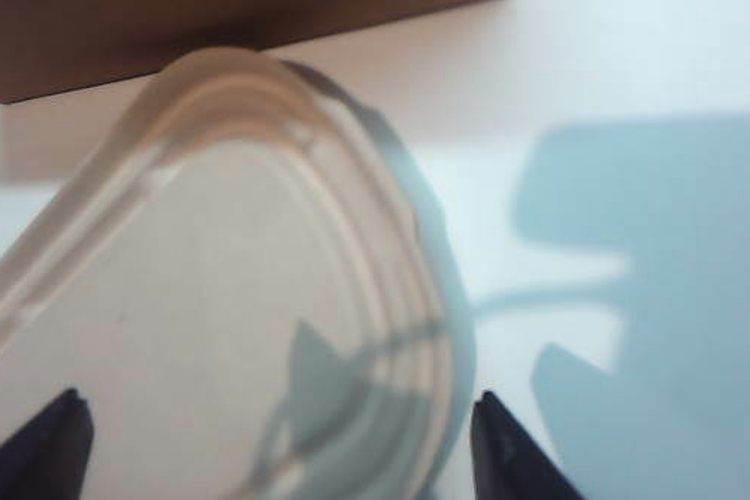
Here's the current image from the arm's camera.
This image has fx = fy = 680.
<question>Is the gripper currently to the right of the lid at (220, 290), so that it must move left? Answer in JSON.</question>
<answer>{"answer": true}</answer>
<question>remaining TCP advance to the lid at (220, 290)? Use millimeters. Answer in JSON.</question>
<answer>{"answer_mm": 71}</answer>
